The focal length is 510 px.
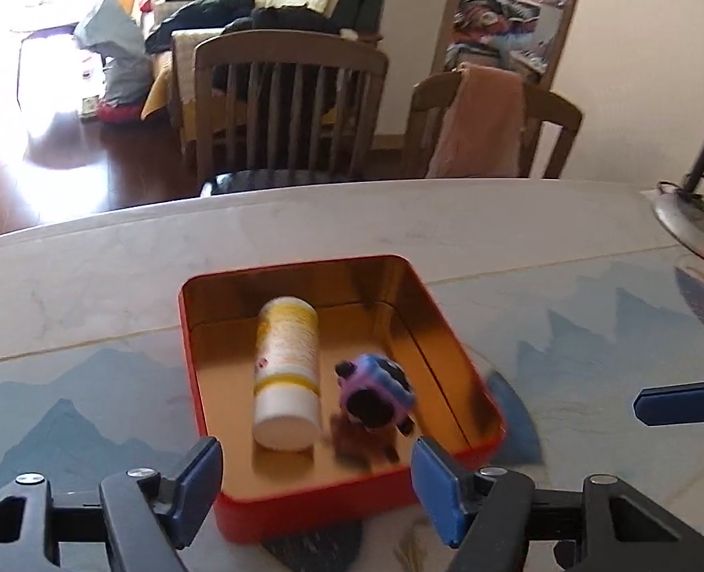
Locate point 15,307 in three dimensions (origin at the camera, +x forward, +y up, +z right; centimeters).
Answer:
(37.3, -1.4, -29.3)

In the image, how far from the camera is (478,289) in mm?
488

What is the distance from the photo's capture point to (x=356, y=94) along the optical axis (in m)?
1.177

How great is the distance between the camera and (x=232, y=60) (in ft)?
3.384

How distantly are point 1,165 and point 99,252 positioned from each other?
6.982 feet

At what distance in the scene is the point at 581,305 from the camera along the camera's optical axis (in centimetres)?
50.1

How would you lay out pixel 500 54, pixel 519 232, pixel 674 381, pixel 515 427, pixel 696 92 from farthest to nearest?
1. pixel 500 54
2. pixel 696 92
3. pixel 519 232
4. pixel 674 381
5. pixel 515 427

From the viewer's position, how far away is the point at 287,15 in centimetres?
167.0

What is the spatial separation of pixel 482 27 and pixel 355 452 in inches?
136.48

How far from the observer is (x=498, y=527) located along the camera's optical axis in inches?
3.09

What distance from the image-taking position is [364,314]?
0.426 m

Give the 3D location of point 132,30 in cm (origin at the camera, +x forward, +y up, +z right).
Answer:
(195.9, 120.2, -97.6)

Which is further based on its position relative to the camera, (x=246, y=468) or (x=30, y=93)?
(x=30, y=93)

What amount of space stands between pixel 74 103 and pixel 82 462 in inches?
106.09

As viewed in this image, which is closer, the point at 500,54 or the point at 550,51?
the point at 550,51

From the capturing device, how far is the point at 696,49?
0.768m

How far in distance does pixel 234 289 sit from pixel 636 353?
0.397 m
